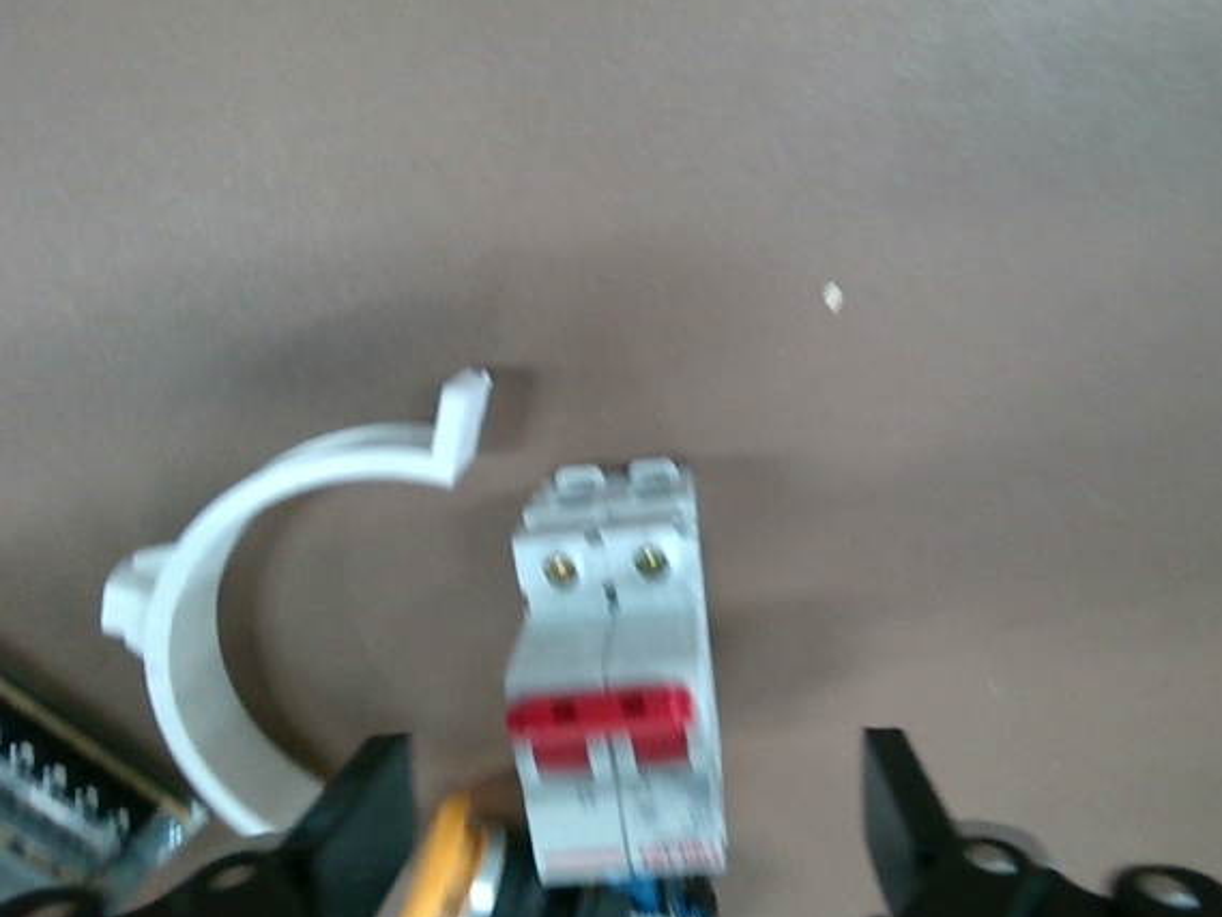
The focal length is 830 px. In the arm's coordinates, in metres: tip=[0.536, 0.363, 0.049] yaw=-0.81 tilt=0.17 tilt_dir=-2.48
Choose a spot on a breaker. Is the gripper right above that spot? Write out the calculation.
Breaker: pixel (613, 671)
Going straight down, the gripper lands at: (637, 752)
Offset right in the image ≈ -0.003 m
Offset up in the image ≈ 0.025 m
Image right, in the arm's axes = (cos(yaw), sin(yaw)) = (cos(-0.81), sin(-0.81)) = (0.689, -0.724)
Image up, in the arm's axes = (-sin(yaw), cos(yaw)) = (0.724, 0.689)
Move = offset right * image right + offset up * image up = -0.003 * (0.689, -0.724) + 0.025 * (0.724, 0.689) = (0.016, 0.019) m
Target = tip + move = (0.536, 0.363) + (0.016, 0.019) = (0.552, 0.382) m
Length of the move = sqrt(0.016^2 + 0.019^2) = 0.025 m
Lined up (within 0.02 m)? 0.025 >= 0.02, so no
